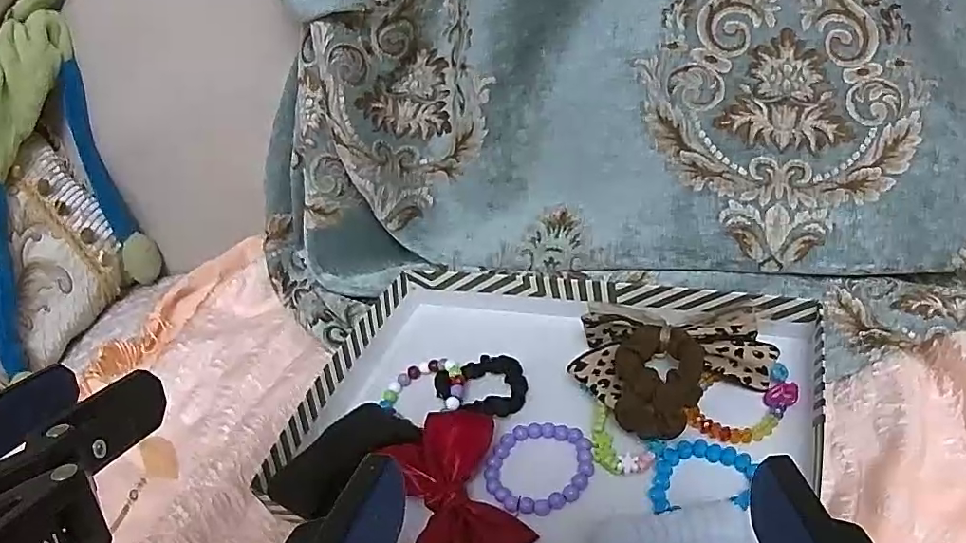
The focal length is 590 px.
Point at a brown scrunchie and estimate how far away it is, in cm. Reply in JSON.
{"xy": [656, 404], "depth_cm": 34.2}
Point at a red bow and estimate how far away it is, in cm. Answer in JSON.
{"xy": [471, 533], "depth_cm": 30.6}
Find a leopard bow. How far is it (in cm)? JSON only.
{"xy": [730, 341], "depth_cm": 37.6}
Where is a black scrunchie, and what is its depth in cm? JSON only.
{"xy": [503, 404], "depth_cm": 38.5}
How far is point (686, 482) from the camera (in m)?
0.325
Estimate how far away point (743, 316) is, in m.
0.377
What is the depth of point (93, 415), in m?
0.117
